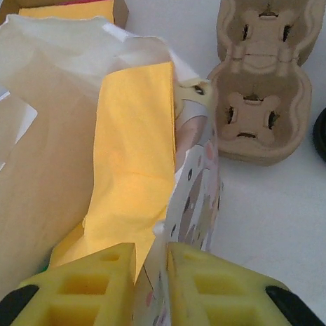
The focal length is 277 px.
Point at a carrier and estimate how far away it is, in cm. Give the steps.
Position in the image: (265, 73)
Edge pixels: (217, 65), (308, 79)
Size in the image = √((308 - 217)² + (79 - 65)²) = 92 px
Actual size ≈ 9.1 cm
Distance = focal length · actual size / size in the image = 277 · 9.1 / 92 = 27.4 cm
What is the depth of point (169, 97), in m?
0.112
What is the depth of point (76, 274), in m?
0.071
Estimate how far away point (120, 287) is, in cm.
6.4
